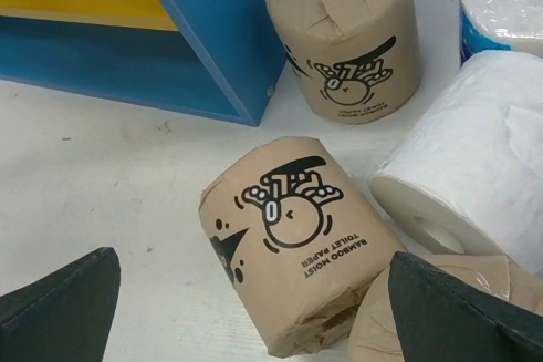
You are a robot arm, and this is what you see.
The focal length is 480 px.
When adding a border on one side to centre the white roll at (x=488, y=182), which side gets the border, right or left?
right

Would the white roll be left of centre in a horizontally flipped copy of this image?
yes

